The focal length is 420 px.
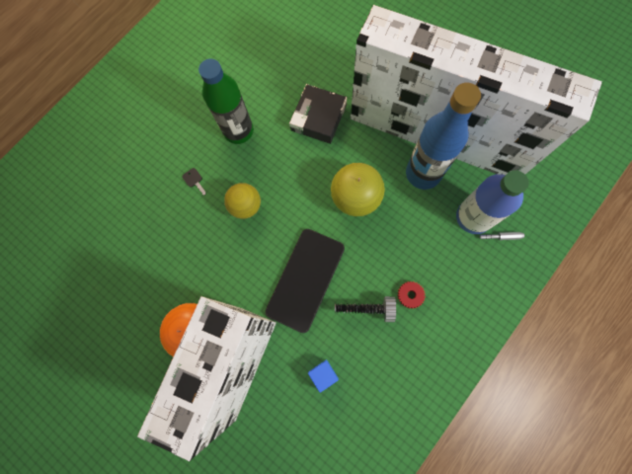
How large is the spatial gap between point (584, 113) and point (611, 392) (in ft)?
3.395

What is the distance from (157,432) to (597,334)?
1257 millimetres

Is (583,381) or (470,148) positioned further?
(583,381)

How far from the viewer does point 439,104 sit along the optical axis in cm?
57.6

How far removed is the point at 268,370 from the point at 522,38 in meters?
0.720

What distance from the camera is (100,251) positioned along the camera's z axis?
0.684 metres

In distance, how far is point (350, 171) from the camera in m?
0.621

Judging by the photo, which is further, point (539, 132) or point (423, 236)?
point (423, 236)

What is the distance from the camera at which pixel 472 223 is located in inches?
24.66

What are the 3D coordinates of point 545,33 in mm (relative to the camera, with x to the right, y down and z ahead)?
(410, -364, 743)

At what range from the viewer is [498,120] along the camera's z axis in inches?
21.94

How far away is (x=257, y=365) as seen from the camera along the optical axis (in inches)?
24.46

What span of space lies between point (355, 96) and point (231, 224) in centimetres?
28.4

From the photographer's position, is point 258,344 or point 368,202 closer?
point 258,344

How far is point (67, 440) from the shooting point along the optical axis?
61.9cm

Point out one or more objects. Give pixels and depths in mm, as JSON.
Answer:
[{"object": "box", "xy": [439, 59], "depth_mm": 514}, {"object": "phone", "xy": [304, 280], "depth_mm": 650}, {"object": "bottle", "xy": [492, 201], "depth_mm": 550}, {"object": "ball", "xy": [242, 200], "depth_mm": 636}]

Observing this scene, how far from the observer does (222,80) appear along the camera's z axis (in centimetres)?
57.4

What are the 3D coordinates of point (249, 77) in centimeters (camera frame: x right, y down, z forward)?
(-12.0, -28.6, 74.7)
